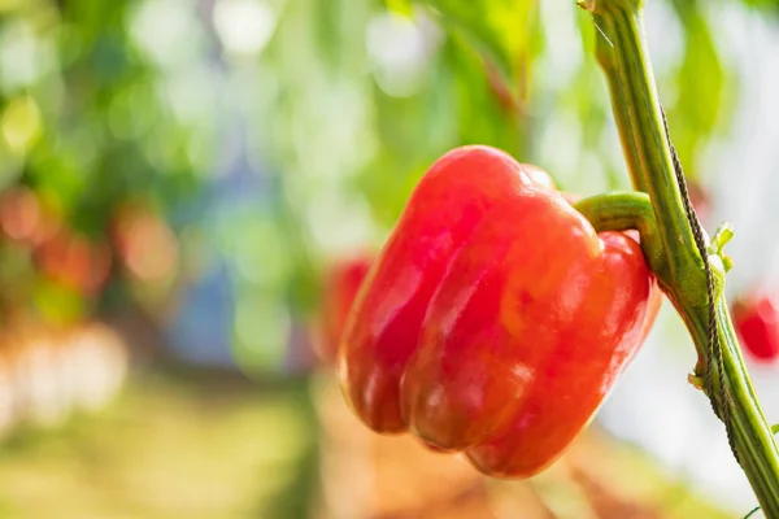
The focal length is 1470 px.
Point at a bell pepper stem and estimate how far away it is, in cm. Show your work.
Position in the image: (626, 219)
Endpoints: (590, 196), (666, 264)
Size in pixels = sqrt((666 - 590)**2 + (264 - 196)**2) = 102 px
True size ~ 3.0 cm
Distance = focal length * true size / size in pixels = 1470 * 3.0 / 102 = 43.2 cm
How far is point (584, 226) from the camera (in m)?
0.44
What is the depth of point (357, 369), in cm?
49.9
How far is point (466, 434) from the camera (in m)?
0.46
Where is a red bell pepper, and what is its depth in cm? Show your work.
Position in the image: (495, 315)
Endpoints: (422, 440), (562, 196)
Size in pixels = sqrt((562 - 422)**2 + (440 - 196)**2) = 281 px
True size ~ 8.7 cm
Distance = focal length * true size / size in pixels = 1470 * 8.7 / 281 = 45.5 cm
